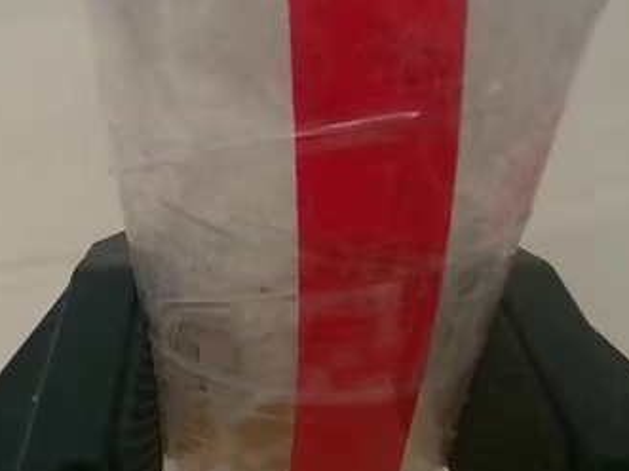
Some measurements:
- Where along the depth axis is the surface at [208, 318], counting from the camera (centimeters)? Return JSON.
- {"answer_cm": 6.5}
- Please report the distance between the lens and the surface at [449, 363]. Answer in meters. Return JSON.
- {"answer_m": 0.071}
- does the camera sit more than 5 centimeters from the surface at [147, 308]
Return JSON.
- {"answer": true}
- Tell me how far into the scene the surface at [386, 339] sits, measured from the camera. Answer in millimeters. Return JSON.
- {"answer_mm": 65}
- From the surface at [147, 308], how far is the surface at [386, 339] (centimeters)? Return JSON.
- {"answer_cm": 2.2}
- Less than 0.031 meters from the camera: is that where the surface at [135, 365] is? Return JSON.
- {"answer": false}
